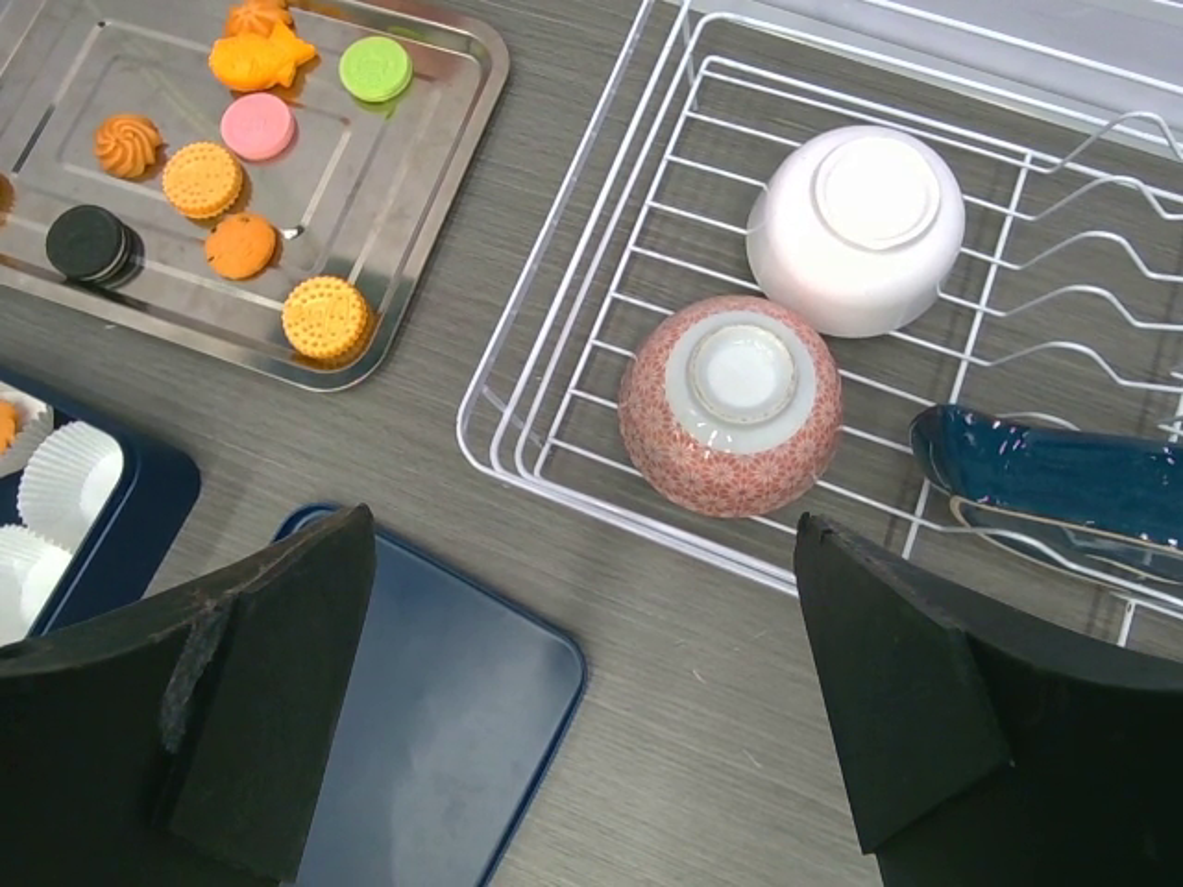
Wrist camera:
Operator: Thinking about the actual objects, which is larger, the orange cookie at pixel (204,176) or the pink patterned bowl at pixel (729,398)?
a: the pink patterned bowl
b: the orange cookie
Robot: a
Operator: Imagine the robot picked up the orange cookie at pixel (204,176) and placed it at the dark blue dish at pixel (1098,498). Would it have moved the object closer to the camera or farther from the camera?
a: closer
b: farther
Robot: a
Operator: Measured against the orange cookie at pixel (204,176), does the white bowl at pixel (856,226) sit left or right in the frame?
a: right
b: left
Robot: a
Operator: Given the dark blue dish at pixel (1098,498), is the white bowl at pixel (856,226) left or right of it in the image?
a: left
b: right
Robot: a
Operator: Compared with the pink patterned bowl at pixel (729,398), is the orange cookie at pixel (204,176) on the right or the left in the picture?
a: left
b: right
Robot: a
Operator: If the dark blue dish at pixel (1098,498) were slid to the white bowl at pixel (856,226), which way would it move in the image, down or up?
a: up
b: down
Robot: a
